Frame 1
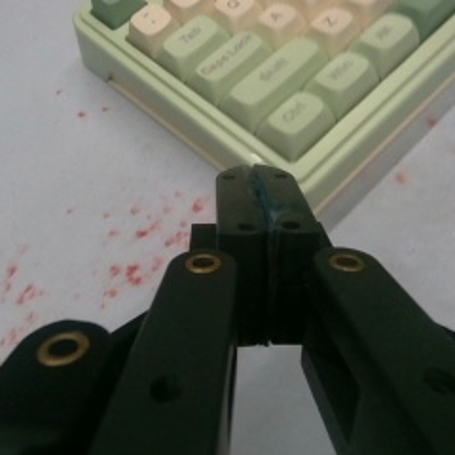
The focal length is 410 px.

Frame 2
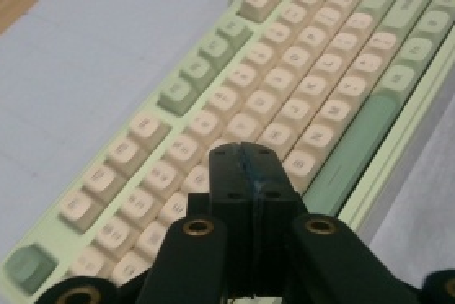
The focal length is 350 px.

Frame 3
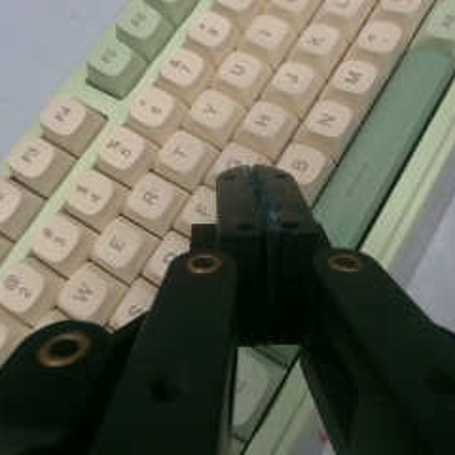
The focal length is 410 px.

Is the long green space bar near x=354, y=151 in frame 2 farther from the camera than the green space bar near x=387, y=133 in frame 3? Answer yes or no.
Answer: Yes.
